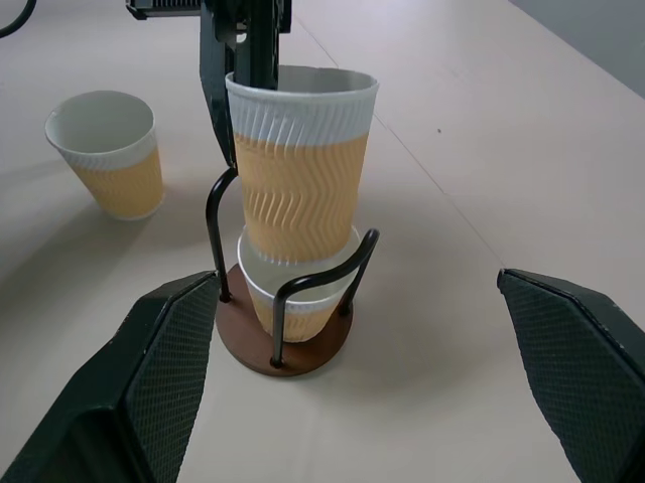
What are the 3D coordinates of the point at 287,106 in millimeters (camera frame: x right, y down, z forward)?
(-11, -50, 146)

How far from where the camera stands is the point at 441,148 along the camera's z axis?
0.43m

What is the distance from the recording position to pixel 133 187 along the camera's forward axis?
0.994ft

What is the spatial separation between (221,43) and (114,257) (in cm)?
21.0

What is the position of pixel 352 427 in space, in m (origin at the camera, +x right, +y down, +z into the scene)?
(0.023, 0.125, 0.265)

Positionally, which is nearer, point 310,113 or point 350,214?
point 310,113

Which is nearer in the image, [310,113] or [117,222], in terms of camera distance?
[310,113]

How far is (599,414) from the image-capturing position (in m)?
0.07

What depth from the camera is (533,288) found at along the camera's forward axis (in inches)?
3.39

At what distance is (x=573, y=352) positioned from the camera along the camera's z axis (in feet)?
0.24

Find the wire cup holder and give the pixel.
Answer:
(278, 361)

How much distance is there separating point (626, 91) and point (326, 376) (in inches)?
23.55

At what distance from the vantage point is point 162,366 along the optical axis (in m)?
0.07

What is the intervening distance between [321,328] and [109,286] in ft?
0.55

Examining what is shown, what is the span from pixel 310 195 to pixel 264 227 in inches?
1.22

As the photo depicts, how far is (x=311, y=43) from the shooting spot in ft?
1.72

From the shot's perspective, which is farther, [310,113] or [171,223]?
[171,223]

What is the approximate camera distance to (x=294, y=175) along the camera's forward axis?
16.6cm
